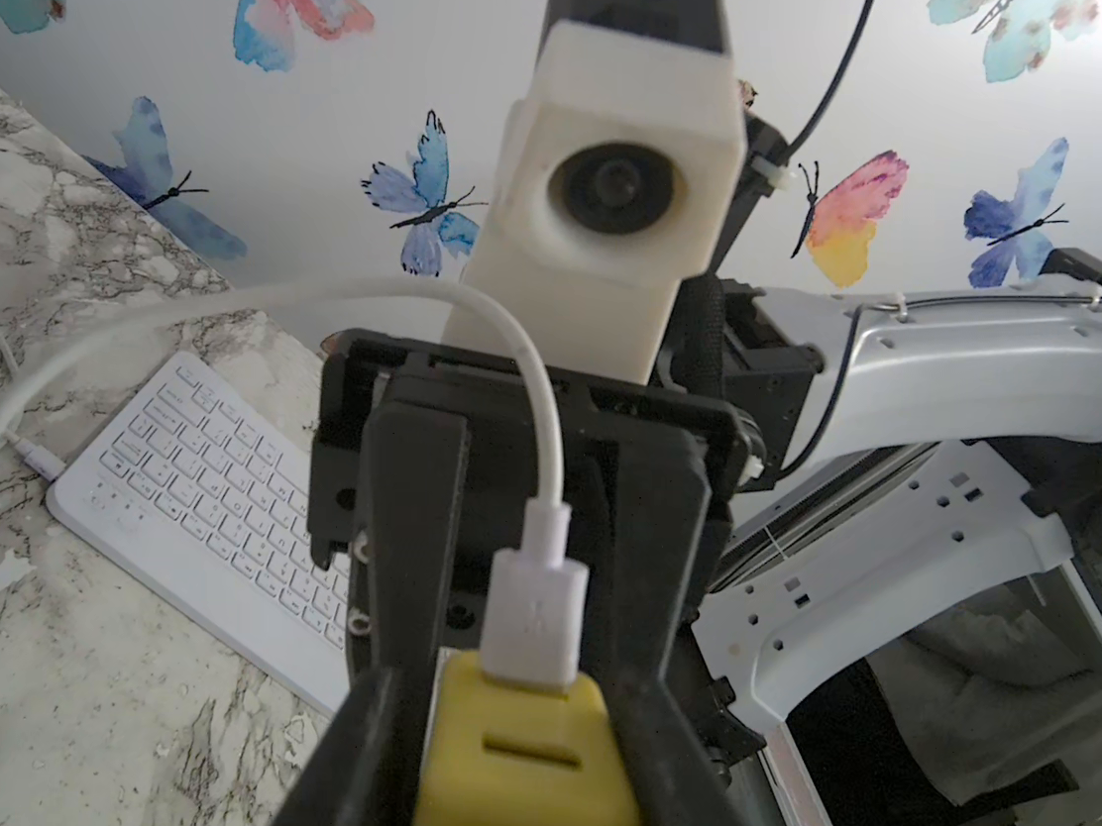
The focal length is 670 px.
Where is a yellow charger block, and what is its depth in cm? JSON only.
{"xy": [526, 825], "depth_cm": 6.5}
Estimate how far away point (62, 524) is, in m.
0.31
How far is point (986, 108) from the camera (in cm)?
58.9
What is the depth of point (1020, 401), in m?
0.30
